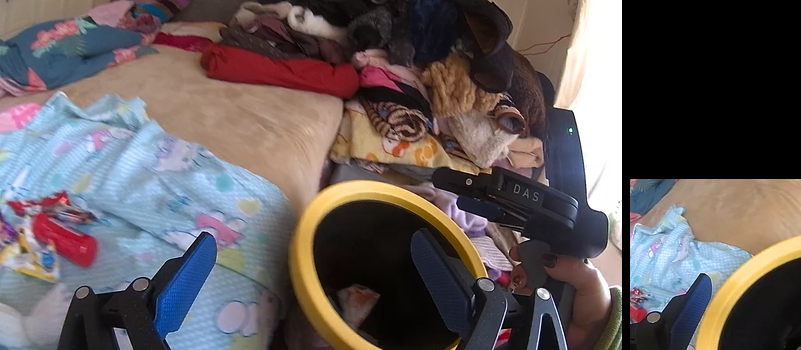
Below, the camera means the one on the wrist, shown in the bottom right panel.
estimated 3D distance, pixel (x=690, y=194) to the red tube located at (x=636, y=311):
466 mm
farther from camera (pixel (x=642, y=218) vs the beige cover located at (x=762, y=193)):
pixel (x=642, y=218)
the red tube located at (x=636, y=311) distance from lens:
398 mm
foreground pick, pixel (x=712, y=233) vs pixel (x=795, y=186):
pixel (x=795, y=186)
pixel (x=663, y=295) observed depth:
378 mm
